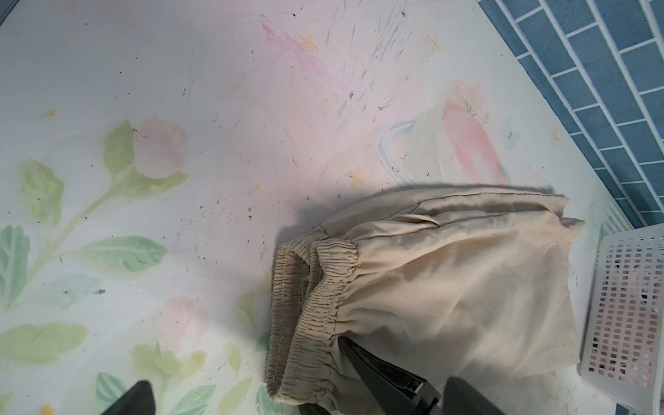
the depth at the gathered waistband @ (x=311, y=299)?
Around 9.9 inches.
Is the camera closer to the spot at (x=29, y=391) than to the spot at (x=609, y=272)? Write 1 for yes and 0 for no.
1
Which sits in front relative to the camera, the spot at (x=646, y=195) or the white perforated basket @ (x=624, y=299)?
The white perforated basket @ (x=624, y=299).
